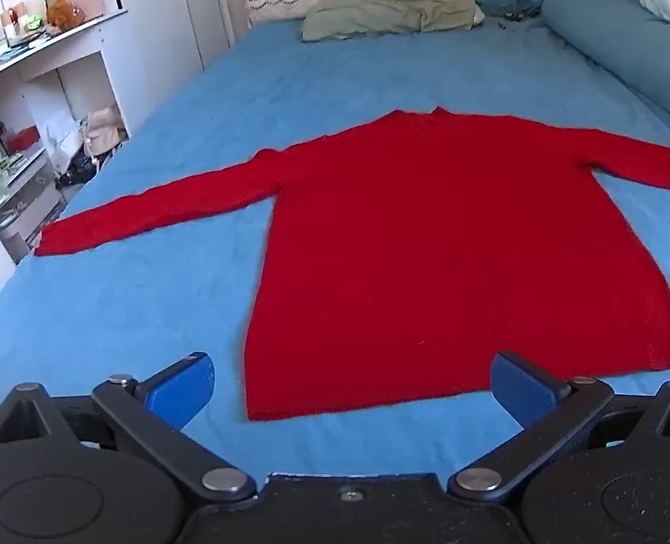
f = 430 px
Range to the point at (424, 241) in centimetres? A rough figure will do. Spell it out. Forty-six centimetres
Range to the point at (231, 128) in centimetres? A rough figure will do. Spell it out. Eighty-one centimetres
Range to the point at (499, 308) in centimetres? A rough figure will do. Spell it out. Thirty-eight centimetres
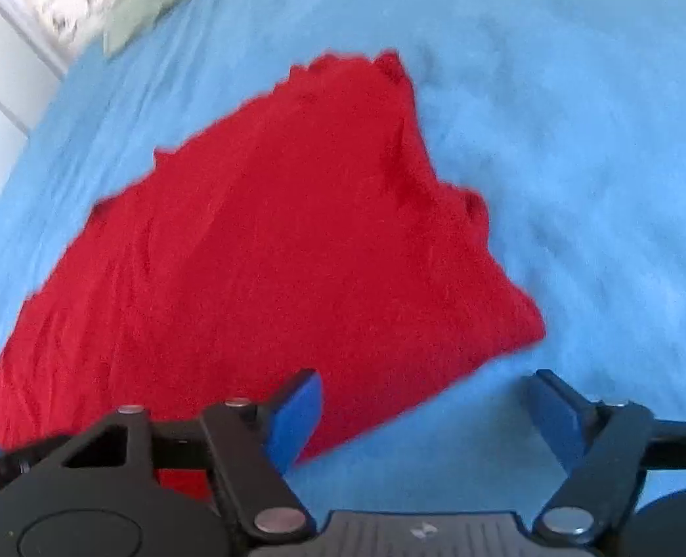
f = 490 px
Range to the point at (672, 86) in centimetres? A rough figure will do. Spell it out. Eighteen centimetres
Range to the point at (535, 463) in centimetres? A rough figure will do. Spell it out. Fourteen centimetres
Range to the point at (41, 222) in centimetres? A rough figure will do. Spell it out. Sixty-two centimetres
